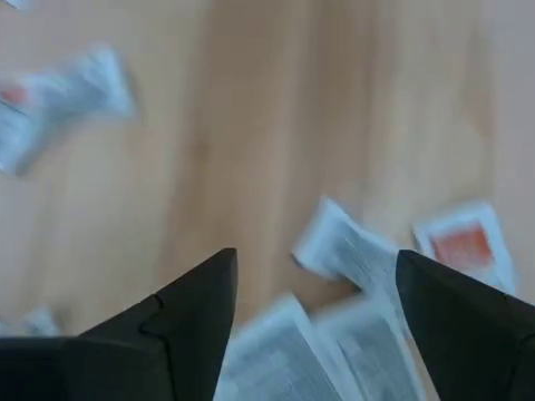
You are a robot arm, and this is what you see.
[INFO] lateral correction for the packets at (350, 251): right
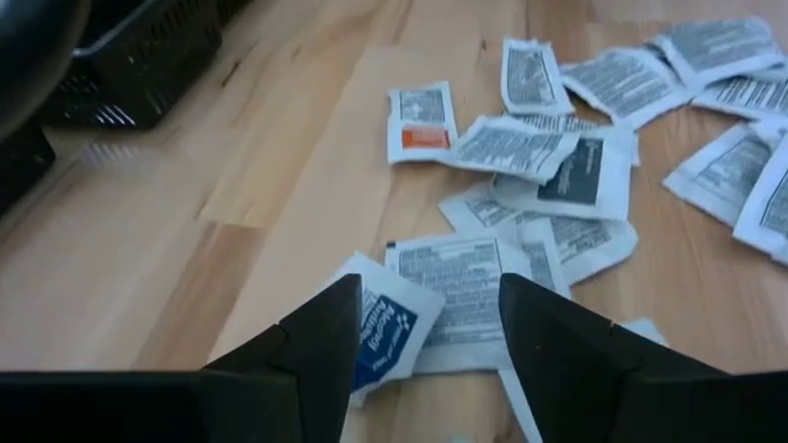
[INFO] lateral correction for the blue-printed packet at (384, 331): left
